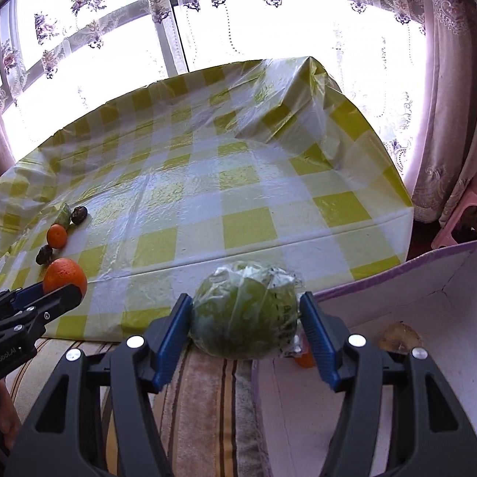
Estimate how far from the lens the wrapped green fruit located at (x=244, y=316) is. 3.6 in
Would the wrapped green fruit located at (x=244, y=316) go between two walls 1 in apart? no
